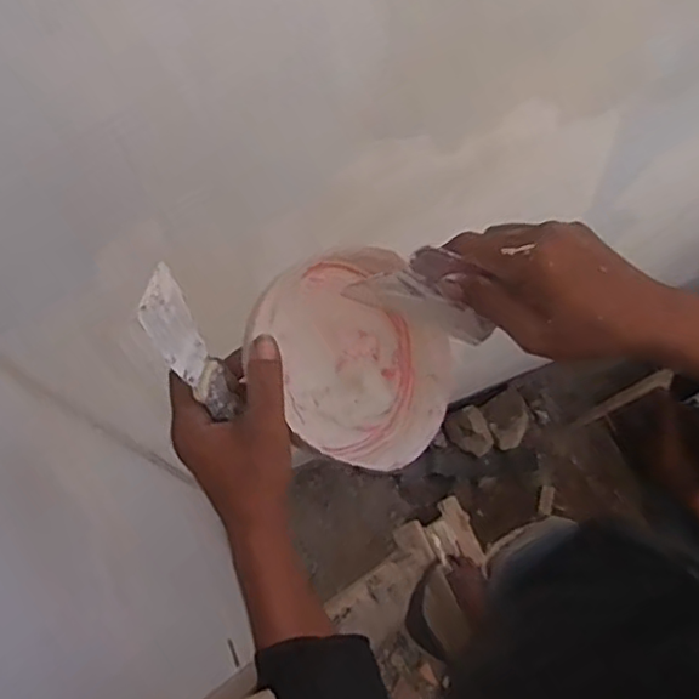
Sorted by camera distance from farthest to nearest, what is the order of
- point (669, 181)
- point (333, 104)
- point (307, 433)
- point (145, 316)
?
point (669, 181), point (333, 104), point (307, 433), point (145, 316)

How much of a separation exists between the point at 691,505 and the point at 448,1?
194.9 centimetres

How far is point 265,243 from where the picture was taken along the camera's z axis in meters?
0.786

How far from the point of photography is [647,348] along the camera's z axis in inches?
17.10

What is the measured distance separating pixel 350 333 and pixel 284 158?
8.42 inches

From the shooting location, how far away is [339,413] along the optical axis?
58.0 cm

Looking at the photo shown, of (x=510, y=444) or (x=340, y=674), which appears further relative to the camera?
(x=510, y=444)

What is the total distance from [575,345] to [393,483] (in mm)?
2098

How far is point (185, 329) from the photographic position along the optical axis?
1.534ft

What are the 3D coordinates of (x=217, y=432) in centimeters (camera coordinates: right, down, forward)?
(-8.9, 5.6, 49.6)

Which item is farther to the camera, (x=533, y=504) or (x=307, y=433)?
(x=533, y=504)

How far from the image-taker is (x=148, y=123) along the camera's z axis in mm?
590

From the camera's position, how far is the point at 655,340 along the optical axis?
431 millimetres

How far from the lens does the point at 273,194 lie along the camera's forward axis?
74.1 cm

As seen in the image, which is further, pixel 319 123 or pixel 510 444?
pixel 510 444

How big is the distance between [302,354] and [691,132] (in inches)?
48.90

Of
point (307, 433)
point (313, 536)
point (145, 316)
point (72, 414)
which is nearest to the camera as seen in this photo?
point (145, 316)

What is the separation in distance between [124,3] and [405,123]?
0.316 m

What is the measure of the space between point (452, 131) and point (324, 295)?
30.4cm

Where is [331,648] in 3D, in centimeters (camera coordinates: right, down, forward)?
(-1.1, 19.3, 47.4)

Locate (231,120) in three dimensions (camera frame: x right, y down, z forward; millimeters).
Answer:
(-103, -199, 640)

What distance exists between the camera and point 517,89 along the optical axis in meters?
0.778

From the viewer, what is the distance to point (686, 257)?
5.728 ft
